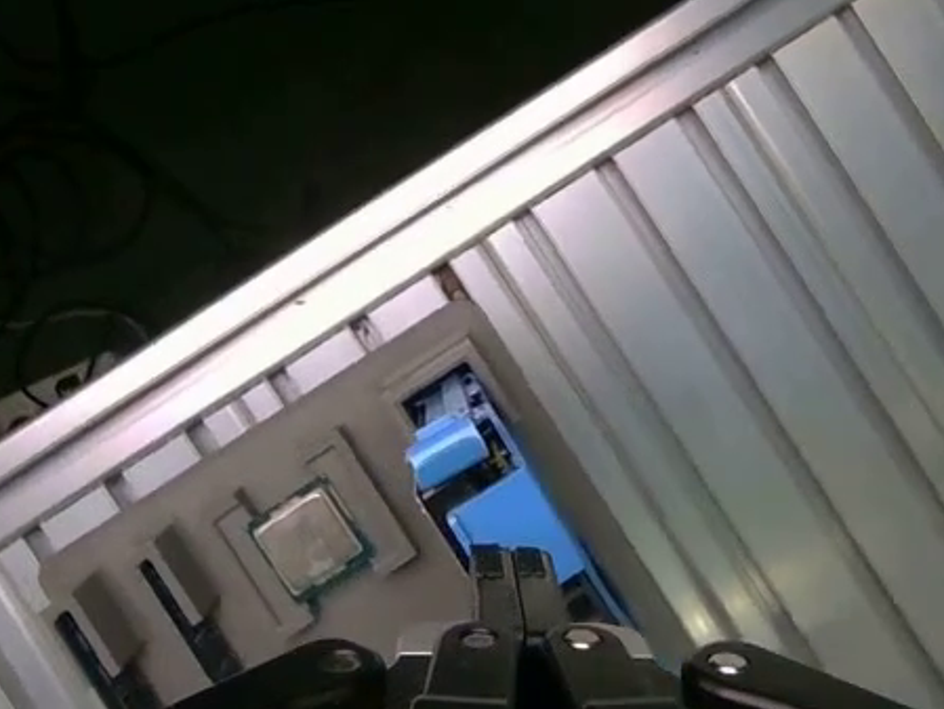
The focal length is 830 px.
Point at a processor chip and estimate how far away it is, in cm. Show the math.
Location: (303, 535)
Edges: (283, 503), (335, 580)
Size in the image = √((335 − 283)² + (580 − 503)²) = 93 px
Real size ≈ 3.6 cm
Distance from the camera = focal length × real size ÷ size in the image = 830 × 3.6 ÷ 93 = 32.1 cm
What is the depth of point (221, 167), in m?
1.171
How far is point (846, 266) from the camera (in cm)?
34.4
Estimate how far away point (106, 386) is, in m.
0.337
